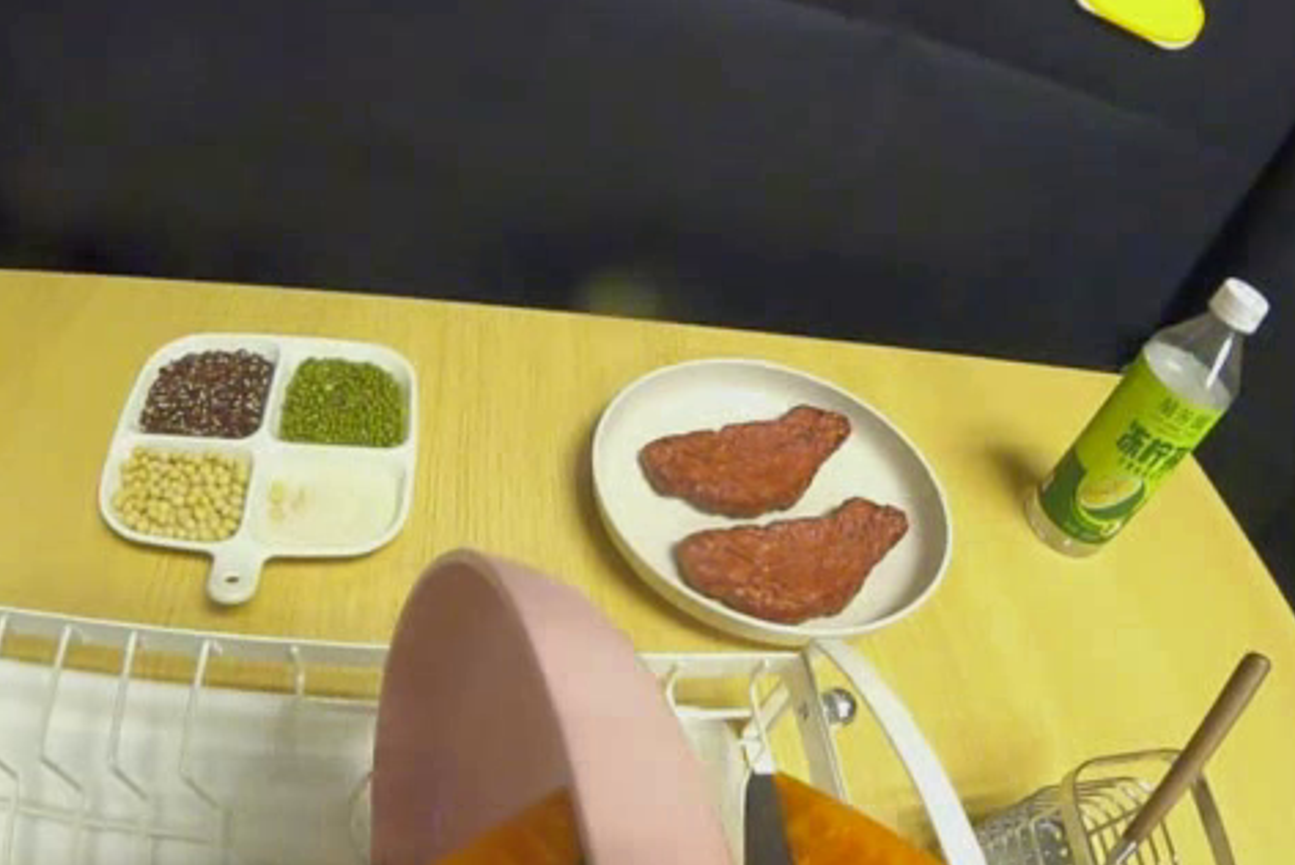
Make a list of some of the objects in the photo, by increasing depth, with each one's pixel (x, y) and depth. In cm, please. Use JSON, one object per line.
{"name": "white divided tray", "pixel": [281, 468], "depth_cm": 39.4}
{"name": "brown steak", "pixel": [802, 569], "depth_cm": 42.7}
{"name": "green bottle", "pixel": [1186, 374], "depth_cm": 42.9}
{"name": "brown steak", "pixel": [758, 468], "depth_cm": 47.5}
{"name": "white oval plate", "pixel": [879, 459], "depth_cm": 51.3}

